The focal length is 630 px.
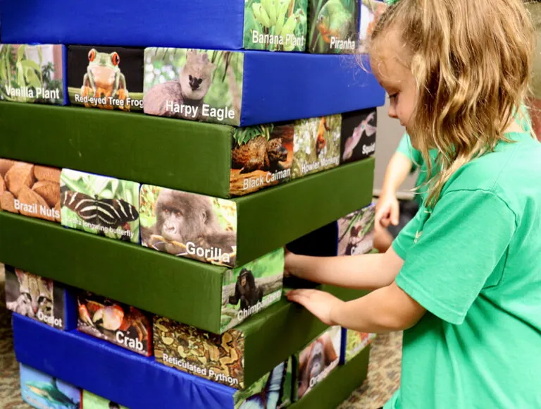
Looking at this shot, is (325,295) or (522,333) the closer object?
(522,333)

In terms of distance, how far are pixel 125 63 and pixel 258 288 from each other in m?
0.39

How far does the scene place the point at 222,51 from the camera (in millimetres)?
821

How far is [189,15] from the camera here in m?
0.85

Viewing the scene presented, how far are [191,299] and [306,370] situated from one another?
1.14ft

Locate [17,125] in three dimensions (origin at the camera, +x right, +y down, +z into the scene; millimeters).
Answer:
(-428, -134, 1069)

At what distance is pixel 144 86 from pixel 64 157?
219mm

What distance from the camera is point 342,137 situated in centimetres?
114

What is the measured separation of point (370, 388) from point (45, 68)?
94 cm

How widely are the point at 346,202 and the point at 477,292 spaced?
514 mm

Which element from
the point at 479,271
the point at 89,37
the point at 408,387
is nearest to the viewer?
the point at 479,271

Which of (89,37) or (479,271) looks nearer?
(479,271)

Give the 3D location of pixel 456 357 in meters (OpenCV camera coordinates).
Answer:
(0.22, 0.18, 0.75)

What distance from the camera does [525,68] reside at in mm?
686

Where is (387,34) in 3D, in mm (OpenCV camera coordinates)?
(131, -192, 712)

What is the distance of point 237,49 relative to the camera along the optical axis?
819mm

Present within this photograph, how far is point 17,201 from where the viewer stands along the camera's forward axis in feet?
3.62

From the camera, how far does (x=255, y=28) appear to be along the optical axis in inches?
32.8

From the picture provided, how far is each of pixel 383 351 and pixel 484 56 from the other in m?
1.03

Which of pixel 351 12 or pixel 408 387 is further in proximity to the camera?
pixel 351 12

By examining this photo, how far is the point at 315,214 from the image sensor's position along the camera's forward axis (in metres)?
1.07

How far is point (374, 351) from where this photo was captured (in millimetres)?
1560

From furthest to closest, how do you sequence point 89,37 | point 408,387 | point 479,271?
1. point 89,37
2. point 408,387
3. point 479,271
